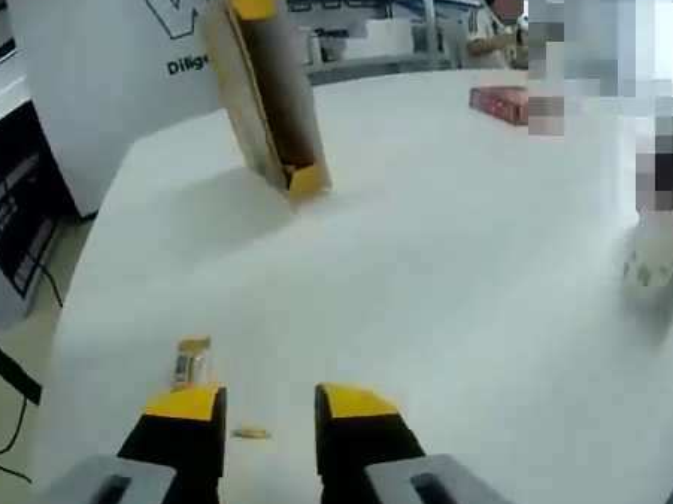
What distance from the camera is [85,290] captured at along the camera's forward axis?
28.4 cm

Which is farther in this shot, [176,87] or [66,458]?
[176,87]

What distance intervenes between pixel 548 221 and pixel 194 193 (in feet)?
1.62

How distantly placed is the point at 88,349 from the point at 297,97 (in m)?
0.32

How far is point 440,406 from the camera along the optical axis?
0.590ft

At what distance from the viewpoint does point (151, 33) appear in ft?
5.26

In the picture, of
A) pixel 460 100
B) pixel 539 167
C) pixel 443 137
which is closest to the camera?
pixel 539 167

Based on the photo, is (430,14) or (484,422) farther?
(430,14)

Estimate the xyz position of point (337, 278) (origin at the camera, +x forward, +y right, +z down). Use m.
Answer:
(0.284, 0.001, 0.023)

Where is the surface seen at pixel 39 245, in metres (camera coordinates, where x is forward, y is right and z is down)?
(1.378, -1.919, -0.028)

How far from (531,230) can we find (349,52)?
2.32 m

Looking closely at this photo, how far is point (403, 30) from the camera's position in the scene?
6.924ft

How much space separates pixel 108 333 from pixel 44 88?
2.52 m

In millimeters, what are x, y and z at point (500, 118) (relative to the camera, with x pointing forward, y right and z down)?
(591, 379, -287)

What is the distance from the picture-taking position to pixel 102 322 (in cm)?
24.8

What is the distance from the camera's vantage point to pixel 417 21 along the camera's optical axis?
2.14 metres

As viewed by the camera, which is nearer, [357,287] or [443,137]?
[357,287]

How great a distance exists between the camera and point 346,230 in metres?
0.34

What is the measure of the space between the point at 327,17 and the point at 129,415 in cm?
298.9

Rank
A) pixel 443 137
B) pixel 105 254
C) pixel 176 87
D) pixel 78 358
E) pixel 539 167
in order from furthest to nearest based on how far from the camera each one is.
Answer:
1. pixel 176 87
2. pixel 443 137
3. pixel 539 167
4. pixel 105 254
5. pixel 78 358

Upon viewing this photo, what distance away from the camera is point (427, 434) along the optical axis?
6.49 inches

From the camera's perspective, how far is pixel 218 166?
0.52 meters

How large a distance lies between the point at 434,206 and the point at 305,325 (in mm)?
213
